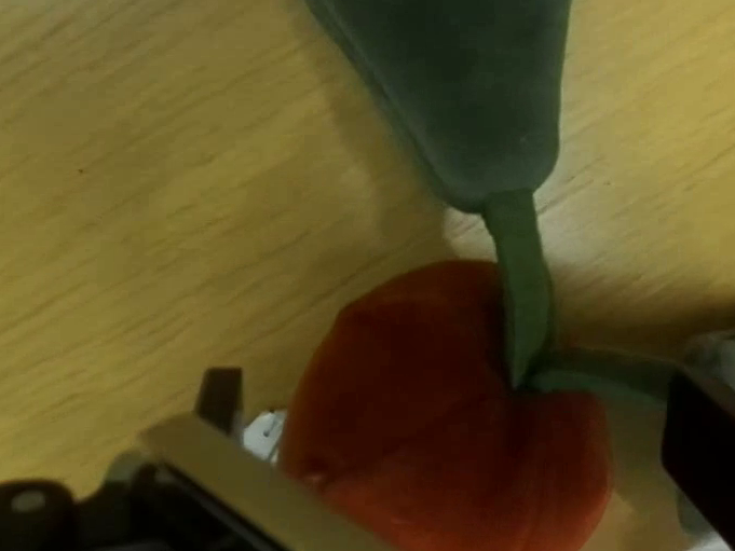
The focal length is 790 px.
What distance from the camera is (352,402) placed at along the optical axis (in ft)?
0.600

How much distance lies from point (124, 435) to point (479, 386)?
0.100 meters

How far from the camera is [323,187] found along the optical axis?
0.211 meters

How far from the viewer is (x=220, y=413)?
0.134 meters

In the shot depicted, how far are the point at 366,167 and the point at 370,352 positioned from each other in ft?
0.171

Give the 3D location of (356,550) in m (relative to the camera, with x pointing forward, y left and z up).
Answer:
(0.089, 0.001, -0.031)

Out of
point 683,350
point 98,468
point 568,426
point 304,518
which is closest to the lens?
point 304,518

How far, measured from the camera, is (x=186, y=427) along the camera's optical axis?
4.68 inches

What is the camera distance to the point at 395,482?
0.175m

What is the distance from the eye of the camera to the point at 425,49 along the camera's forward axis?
16.9 cm

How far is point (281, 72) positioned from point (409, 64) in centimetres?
4.6

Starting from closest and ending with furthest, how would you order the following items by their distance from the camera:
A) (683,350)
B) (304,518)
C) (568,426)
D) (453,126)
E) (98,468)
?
(304,518), (453,126), (568,426), (98,468), (683,350)

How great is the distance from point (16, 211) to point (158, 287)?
0.134 feet

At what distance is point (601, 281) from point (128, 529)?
162 mm

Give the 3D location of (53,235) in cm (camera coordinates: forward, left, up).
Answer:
(20.1, 8.2, 1.0)

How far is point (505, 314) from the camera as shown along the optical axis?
0.194 m

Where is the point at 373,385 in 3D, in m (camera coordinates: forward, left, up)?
(0.185, -0.001, -0.026)

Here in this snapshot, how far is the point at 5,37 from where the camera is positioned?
18.9cm

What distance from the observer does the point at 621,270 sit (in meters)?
0.231

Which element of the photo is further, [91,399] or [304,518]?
[91,399]

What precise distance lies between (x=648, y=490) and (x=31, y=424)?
18.3 centimetres

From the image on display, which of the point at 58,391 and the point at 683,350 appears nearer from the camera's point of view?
the point at 58,391

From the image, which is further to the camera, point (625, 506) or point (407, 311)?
point (625, 506)
